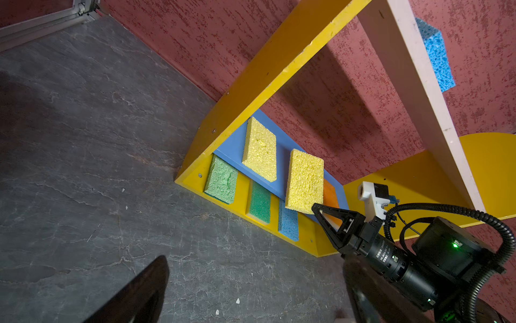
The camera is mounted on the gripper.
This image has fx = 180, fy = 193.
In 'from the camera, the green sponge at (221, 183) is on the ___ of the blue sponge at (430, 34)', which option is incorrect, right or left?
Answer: Right.
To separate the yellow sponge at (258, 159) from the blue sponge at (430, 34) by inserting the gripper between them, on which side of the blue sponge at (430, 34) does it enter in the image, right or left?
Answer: Left.
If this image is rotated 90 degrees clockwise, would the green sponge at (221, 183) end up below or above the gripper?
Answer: Above.
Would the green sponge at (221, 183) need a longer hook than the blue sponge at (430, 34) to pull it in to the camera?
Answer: Yes.
